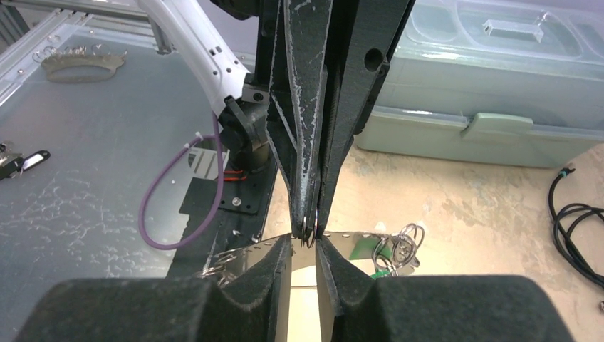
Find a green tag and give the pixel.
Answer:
[382,273]

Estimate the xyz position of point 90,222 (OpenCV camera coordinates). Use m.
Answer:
(-0.311, 0.068, 0.439)

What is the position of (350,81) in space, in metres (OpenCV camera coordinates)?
(0.018, -0.040, 0.131)

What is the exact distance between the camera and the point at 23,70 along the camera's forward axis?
592mm

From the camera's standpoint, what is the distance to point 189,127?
0.555 metres

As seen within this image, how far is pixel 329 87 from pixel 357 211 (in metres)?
0.383

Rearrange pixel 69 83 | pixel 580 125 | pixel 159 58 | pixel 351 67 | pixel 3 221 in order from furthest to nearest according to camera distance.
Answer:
pixel 159 58 → pixel 69 83 → pixel 580 125 → pixel 3 221 → pixel 351 67

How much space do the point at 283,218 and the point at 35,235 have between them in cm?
34.4

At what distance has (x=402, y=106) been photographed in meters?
0.476

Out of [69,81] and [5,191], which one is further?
[69,81]

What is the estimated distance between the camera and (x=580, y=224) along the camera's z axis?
0.525 m

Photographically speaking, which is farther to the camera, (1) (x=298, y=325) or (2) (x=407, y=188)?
(2) (x=407, y=188)

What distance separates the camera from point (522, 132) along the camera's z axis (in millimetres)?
477

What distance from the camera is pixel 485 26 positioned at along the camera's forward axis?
456 mm

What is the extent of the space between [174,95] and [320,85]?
1.800 ft

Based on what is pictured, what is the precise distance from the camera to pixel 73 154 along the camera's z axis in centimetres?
50.0

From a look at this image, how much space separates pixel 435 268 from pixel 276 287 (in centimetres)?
44.1

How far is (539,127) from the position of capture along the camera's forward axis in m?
0.482
